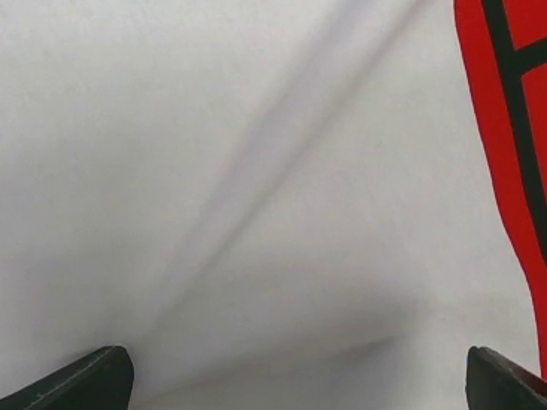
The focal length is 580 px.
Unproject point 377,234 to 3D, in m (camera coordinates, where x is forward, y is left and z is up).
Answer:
(0.164, -0.030, -0.009)

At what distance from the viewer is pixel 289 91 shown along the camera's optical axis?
0.513ft

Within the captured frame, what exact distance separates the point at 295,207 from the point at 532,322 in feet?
0.288

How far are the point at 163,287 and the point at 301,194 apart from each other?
0.044 meters

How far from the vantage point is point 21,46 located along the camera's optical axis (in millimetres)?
142

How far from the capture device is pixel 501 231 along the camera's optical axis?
0.173m

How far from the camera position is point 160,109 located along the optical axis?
150 mm

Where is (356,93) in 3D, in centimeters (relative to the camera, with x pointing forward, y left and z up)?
(16.0, -2.3, 3.0)

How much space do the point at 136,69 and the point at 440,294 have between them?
0.105 metres

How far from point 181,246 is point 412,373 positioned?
0.079 meters

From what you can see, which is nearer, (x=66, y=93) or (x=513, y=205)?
(x=66, y=93)

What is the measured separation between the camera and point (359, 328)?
16.5cm

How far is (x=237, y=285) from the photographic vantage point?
6.18 inches

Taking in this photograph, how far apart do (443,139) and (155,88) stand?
8.0 centimetres

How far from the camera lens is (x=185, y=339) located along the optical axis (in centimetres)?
15.5

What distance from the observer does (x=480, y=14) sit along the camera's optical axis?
0.544 ft

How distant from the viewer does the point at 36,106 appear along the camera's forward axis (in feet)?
0.471

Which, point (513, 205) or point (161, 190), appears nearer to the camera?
point (161, 190)

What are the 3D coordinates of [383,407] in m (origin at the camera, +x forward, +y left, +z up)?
(0.169, -0.033, -0.061)

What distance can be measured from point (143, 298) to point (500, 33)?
0.124 meters
